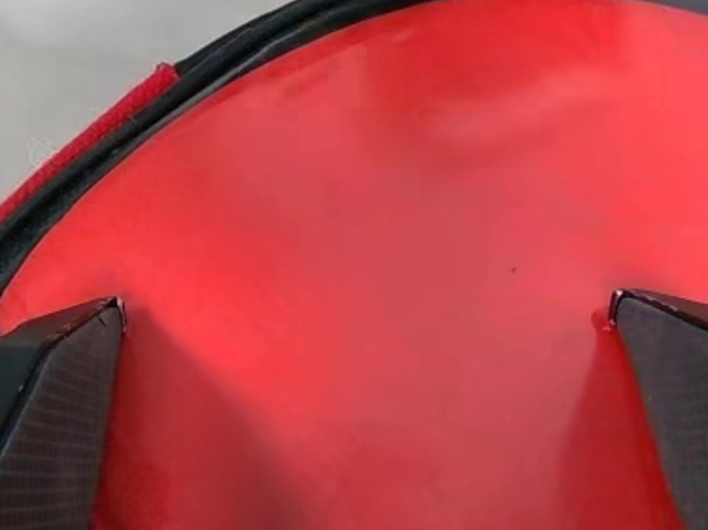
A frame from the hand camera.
The camera sees the point at (286, 65) at a depth of 0.116 metres.
Relative to the camera, the point at (301, 59) sits at a depth of 0.116 metres.
The estimated depth of the point at (374, 466) from the camera is 0.095 metres.
The point at (101, 200) is at a depth of 0.106 metres.
The point at (153, 232) appears at a camera distance of 0.105 metres.
The point at (236, 470) has a depth from the camera of 0.094 metres.
